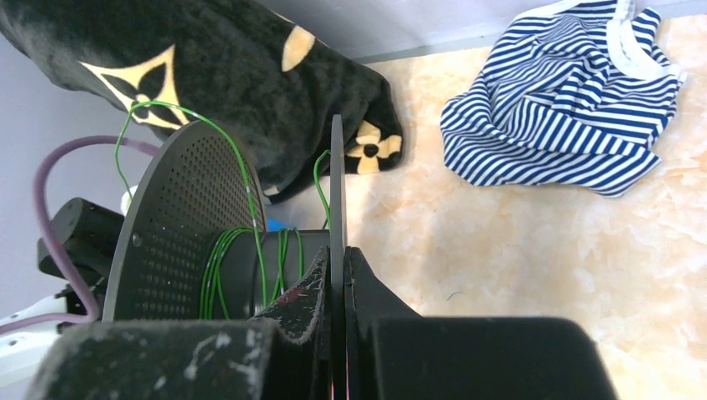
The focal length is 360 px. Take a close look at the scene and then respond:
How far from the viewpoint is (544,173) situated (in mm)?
364

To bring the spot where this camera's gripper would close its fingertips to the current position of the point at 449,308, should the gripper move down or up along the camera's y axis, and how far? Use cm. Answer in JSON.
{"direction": "down", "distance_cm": 10.1}

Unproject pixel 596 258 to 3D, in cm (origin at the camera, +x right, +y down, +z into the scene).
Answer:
(23.6, 5.5, 34.6)

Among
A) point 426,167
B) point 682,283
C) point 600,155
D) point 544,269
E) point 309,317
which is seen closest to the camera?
point 309,317

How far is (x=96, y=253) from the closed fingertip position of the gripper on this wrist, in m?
0.290

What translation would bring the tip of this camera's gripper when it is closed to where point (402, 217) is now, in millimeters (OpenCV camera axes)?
(69, 0, 338)

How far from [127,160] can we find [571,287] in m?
0.851

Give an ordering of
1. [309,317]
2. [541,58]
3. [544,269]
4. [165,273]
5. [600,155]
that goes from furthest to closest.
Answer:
[541,58] > [544,269] > [600,155] > [165,273] > [309,317]

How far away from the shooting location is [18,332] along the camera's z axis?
0.336m

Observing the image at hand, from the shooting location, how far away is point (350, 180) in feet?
1.844

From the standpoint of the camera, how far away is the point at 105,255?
330 millimetres

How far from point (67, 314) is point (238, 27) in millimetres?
378

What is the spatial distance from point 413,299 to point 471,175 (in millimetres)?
166

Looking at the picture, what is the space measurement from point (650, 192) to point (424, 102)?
0.966 ft

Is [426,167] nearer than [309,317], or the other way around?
[309,317]

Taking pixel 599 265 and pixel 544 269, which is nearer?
pixel 599 265

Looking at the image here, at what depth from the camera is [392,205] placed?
502 millimetres

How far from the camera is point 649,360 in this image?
302 mm

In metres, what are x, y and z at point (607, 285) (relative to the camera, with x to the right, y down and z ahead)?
(0.238, 0.078, 0.335)

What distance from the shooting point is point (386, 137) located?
53.1 cm

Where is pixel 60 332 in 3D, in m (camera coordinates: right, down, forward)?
(-0.286, 0.126, 0.347)

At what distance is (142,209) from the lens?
11.5cm

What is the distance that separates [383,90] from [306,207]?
223 millimetres

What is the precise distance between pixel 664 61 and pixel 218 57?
0.494 meters

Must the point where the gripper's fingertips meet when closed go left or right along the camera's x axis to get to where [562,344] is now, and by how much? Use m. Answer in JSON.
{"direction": "right", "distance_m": 0.023}

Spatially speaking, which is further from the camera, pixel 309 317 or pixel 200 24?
pixel 200 24

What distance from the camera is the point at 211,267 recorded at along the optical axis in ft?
0.514
